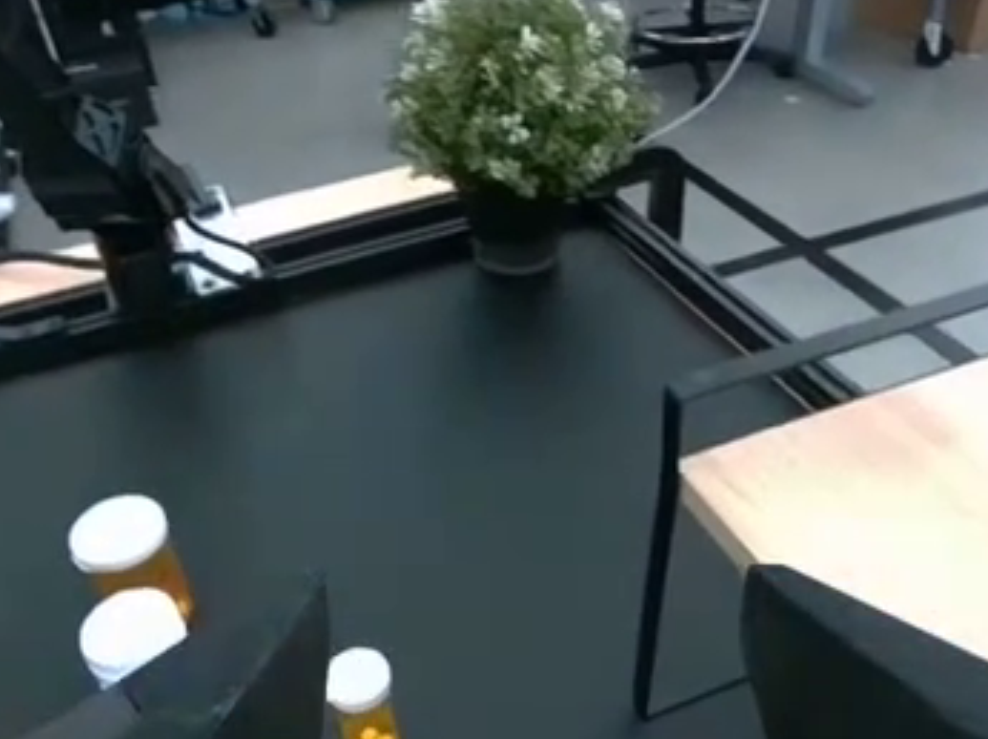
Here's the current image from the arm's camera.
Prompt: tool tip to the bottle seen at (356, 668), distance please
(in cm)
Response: 27.5 centimeters

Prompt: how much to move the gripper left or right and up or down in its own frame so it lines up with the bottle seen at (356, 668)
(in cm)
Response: left: 4.6 centimeters; down: 15.9 centimeters

